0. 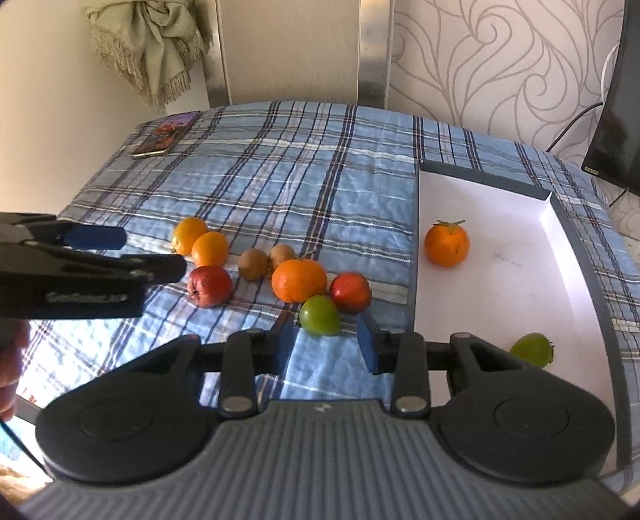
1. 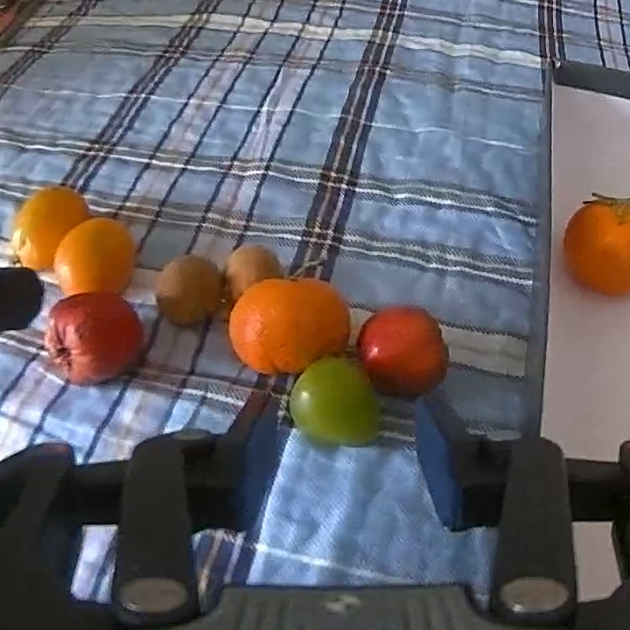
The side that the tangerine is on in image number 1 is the right.
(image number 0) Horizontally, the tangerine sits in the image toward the right.
